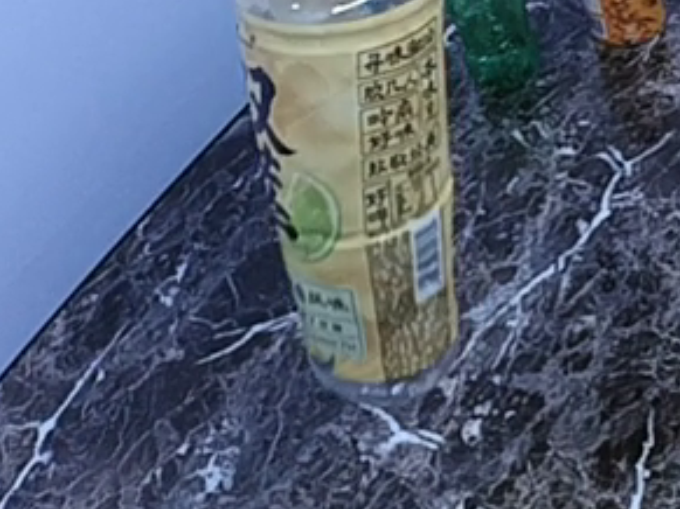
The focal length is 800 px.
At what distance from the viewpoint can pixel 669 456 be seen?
14.77 inches

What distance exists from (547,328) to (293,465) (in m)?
0.17

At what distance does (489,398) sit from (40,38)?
0.45 meters

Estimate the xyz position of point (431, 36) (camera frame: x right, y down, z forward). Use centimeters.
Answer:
(2.6, -6.3, 22.5)

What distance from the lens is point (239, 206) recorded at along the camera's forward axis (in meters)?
0.65

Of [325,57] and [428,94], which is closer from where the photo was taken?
[325,57]

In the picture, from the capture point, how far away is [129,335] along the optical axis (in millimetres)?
595

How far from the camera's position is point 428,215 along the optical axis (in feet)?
0.86

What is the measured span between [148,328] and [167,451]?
0.12m

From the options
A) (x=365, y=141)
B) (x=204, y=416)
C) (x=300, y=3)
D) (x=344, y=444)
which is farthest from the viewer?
(x=204, y=416)

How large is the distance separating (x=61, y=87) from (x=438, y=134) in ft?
1.58

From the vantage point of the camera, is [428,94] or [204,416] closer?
[428,94]

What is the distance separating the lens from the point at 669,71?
562mm

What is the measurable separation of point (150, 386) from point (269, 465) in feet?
0.41

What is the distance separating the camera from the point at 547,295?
18.72 inches

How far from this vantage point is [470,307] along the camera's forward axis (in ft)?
1.61

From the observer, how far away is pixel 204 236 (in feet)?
2.10

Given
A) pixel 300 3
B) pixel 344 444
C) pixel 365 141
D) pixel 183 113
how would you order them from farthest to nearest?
pixel 183 113 → pixel 344 444 → pixel 365 141 → pixel 300 3

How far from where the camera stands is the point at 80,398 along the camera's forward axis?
570mm

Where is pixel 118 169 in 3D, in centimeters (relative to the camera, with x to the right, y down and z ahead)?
(-19.9, -7.4, 69.8)

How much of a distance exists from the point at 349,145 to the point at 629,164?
348mm

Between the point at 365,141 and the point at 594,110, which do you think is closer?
the point at 365,141

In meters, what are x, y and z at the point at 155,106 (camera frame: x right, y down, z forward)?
(-0.170, -0.133, 0.712)
